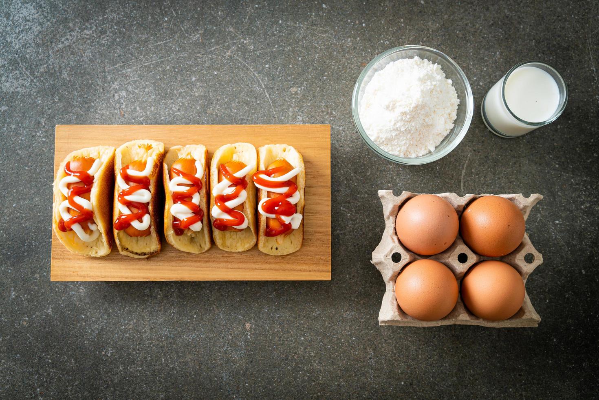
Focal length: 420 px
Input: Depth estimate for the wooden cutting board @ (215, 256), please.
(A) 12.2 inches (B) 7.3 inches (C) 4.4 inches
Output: A
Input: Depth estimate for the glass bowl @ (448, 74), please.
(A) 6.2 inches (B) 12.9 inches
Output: B
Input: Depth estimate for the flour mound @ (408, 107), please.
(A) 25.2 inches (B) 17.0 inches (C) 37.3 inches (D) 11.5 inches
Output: D
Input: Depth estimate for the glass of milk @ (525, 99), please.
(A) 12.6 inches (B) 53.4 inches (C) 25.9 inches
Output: A
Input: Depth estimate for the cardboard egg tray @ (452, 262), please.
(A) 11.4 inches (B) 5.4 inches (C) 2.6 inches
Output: A
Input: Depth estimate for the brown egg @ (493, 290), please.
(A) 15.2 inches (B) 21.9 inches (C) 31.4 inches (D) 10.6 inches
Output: D
